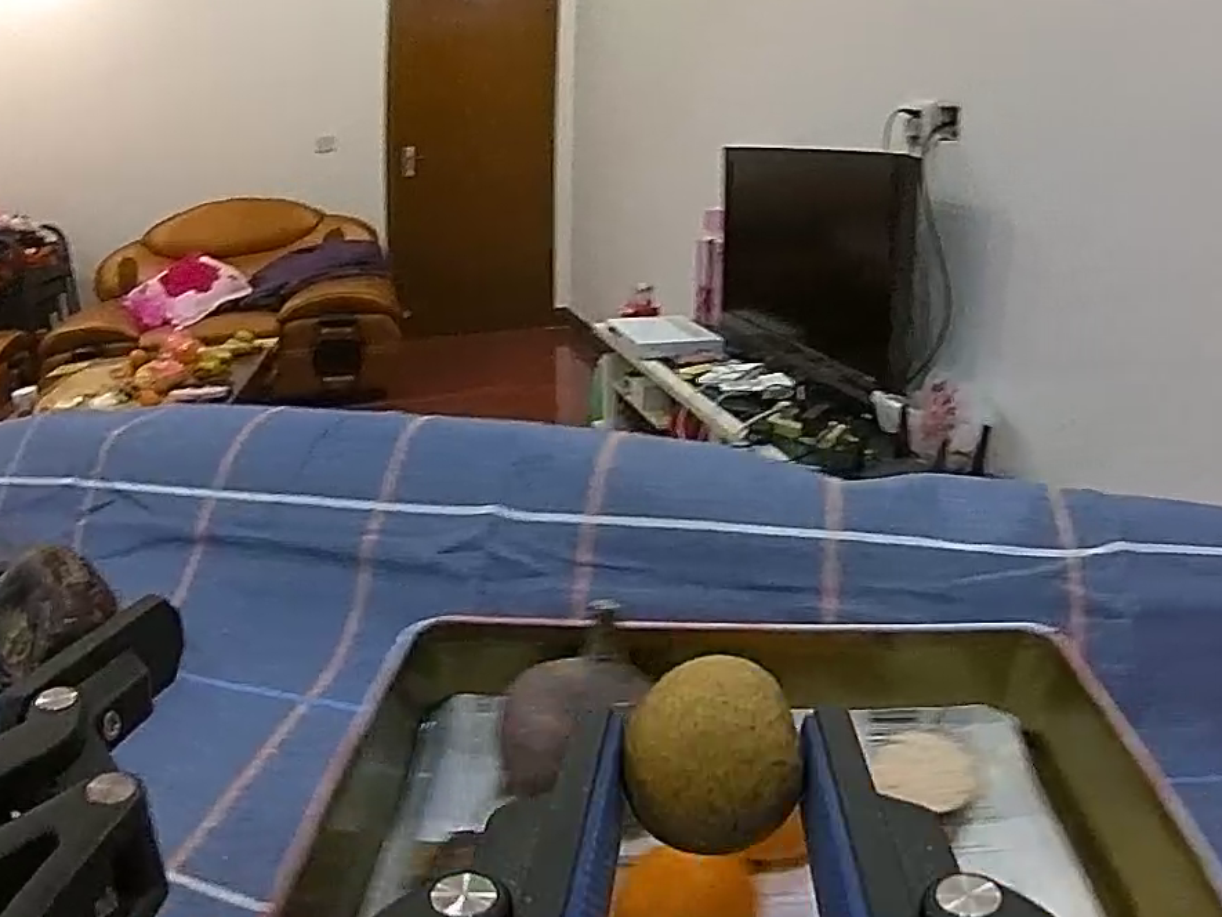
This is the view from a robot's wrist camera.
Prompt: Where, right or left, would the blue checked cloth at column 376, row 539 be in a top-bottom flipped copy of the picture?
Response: left

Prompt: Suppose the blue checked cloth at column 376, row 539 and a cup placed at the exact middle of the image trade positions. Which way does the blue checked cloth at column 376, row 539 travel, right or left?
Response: right

